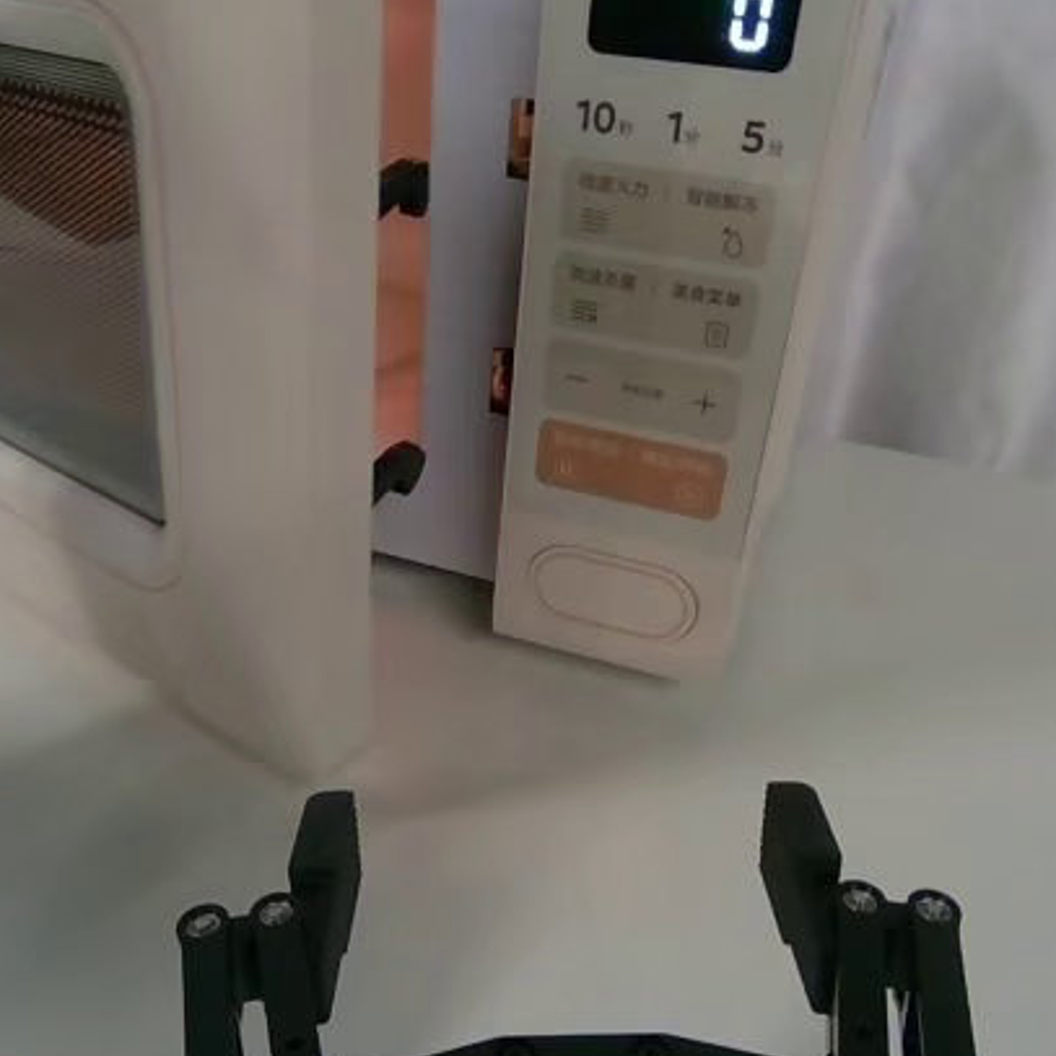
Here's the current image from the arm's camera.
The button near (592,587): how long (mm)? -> 55 millimetres.
